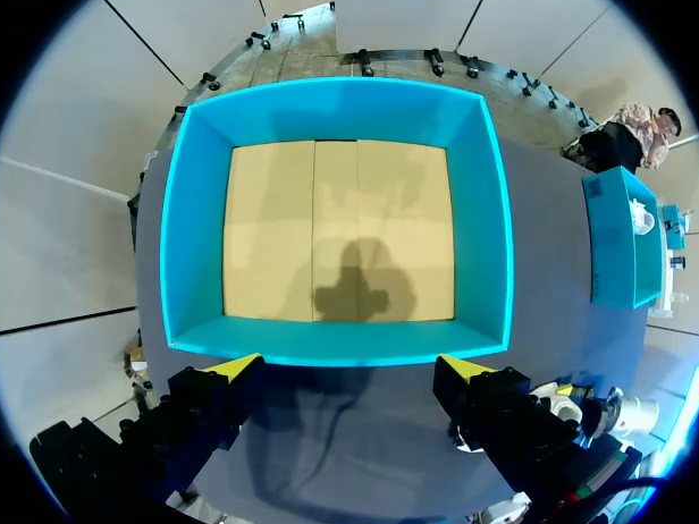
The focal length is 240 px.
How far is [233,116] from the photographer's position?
255 mm

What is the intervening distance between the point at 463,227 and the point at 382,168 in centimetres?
14.8

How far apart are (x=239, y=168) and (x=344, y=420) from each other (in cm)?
45.0

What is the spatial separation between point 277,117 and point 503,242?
0.318m

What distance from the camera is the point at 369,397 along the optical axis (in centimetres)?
33.9

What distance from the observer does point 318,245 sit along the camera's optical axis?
0.341m

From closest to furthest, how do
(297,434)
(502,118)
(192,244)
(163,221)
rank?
(163,221) → (192,244) → (297,434) → (502,118)

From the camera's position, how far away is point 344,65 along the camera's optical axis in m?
1.156

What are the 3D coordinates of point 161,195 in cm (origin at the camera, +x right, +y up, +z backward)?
(-36.1, 13.0, -34.5)

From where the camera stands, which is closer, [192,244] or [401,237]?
[192,244]

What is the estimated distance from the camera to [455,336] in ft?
0.821

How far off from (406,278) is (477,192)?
0.157 metres

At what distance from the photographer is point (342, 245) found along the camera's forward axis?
13.44 inches

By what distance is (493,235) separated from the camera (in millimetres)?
231

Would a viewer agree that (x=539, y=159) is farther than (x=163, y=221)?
Yes

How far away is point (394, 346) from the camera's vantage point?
23.4cm

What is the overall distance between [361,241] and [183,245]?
24.1cm

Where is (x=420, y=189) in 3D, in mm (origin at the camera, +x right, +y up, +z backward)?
(108, 110, -343)

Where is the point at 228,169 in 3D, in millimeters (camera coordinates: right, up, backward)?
(-199, 154, -339)

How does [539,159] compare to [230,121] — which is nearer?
[230,121]

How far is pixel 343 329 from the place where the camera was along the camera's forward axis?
0.994ft

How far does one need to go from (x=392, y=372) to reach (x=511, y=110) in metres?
1.847

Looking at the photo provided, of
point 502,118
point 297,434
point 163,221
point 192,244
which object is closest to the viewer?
point 163,221
